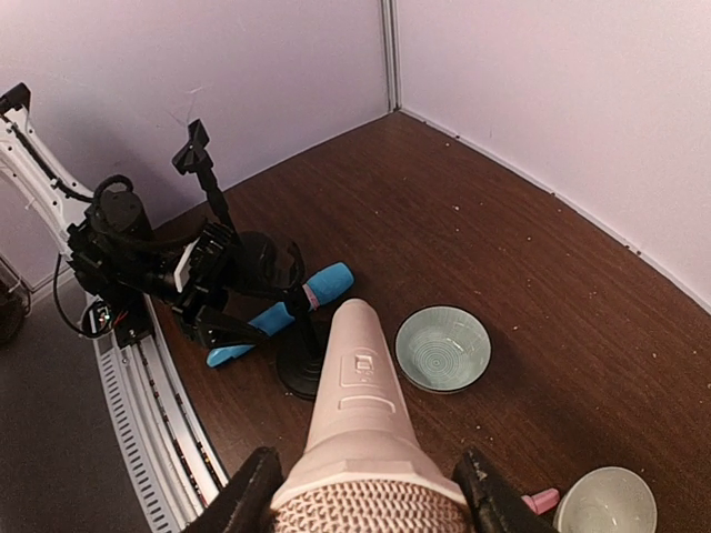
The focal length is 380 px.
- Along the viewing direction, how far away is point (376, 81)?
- roughly 88.7 centimeters
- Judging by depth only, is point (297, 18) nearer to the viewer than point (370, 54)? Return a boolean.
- true
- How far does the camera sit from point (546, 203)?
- roughly 63.9 centimeters
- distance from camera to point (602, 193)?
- roughly 57.8 centimeters
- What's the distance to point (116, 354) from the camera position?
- roughly 50.0 centimeters
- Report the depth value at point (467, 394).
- roughly 42.9 centimeters
